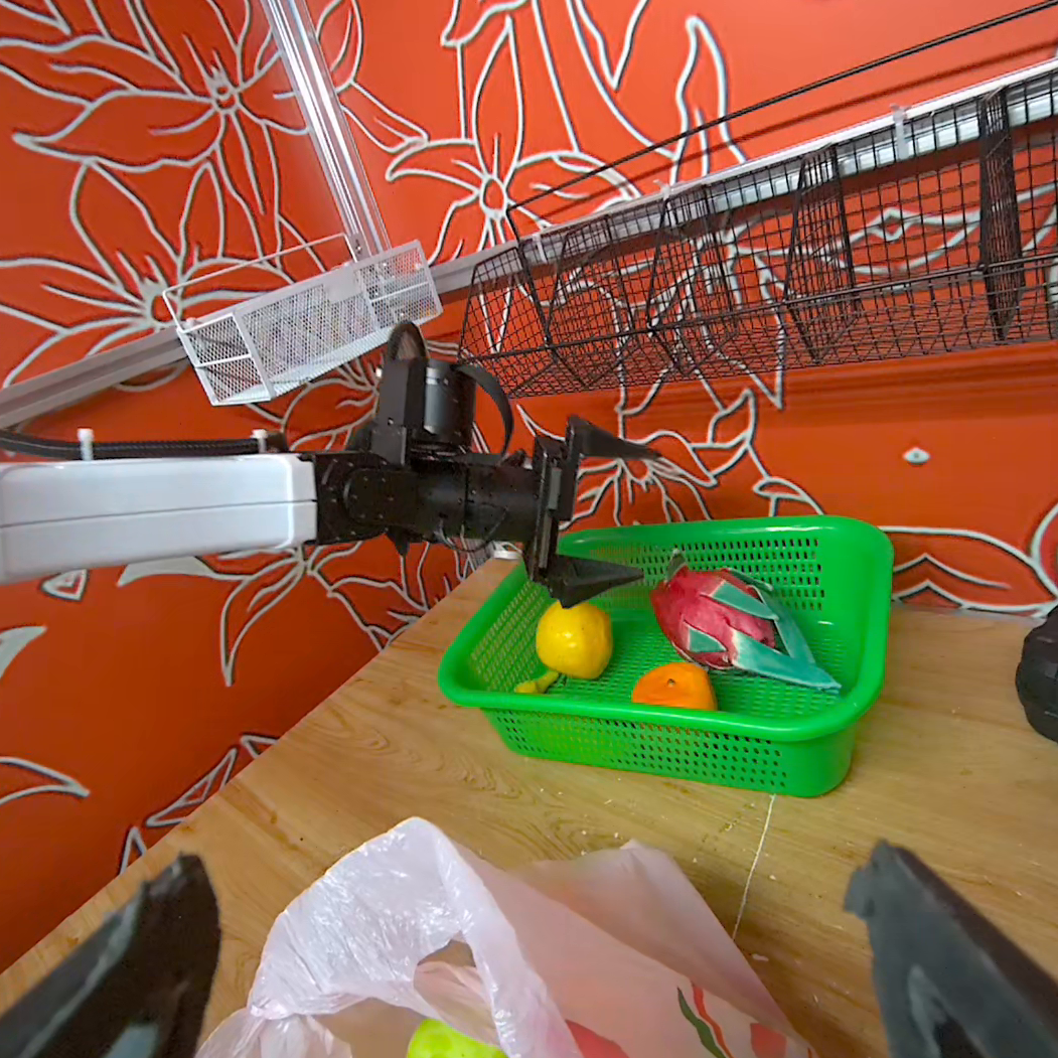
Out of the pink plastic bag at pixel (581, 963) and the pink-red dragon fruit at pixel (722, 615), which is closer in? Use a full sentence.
Between the pink plastic bag at pixel (581, 963) and the pink-red dragon fruit at pixel (722, 615), the lens is nearest to the pink plastic bag.

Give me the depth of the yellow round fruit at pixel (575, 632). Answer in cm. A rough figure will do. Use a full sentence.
In this image, the depth of the yellow round fruit at pixel (575, 632) is roughly 64 cm.

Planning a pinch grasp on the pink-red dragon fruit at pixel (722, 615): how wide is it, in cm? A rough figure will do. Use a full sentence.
From the image, the width of the pink-red dragon fruit at pixel (722, 615) is estimated at 7 cm.

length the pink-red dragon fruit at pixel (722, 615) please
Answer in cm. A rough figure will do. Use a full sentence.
Tip to tip, the pink-red dragon fruit at pixel (722, 615) measures about 15 cm.

